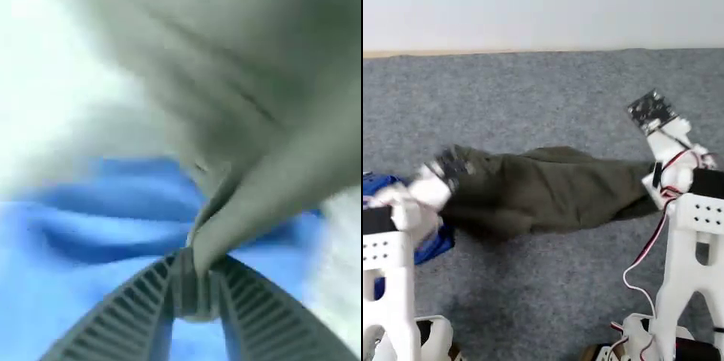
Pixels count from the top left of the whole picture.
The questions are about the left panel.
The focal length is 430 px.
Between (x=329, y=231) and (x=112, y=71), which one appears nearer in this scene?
(x=329, y=231)

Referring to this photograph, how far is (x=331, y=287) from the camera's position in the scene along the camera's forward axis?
0.635 ft

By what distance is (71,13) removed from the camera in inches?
8.67

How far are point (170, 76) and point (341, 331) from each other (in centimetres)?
14.4

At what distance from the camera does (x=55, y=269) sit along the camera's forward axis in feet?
0.738

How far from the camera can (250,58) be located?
189mm

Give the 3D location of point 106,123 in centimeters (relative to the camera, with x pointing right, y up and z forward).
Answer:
(-3.7, 2.9, 22.5)

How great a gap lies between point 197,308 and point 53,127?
15.0cm

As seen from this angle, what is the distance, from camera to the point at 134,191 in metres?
0.220

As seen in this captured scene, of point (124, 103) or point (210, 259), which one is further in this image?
point (124, 103)

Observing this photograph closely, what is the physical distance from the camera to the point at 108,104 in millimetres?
222

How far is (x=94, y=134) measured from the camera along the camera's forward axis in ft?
0.751

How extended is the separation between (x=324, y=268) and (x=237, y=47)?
0.352ft

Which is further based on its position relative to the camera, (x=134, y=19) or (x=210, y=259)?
(x=134, y=19)

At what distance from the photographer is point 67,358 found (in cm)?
8.7

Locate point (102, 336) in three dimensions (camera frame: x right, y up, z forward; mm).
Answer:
(-16, -33, 93)

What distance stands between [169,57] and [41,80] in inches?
2.89

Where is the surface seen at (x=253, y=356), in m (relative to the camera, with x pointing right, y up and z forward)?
(0.015, -0.035, 0.085)

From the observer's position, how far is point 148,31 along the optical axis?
0.208 m

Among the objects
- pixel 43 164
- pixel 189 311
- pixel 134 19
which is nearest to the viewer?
pixel 189 311

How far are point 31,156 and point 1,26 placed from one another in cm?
6.9

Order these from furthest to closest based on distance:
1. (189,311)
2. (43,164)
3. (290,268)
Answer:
(43,164)
(290,268)
(189,311)

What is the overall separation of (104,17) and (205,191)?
97mm
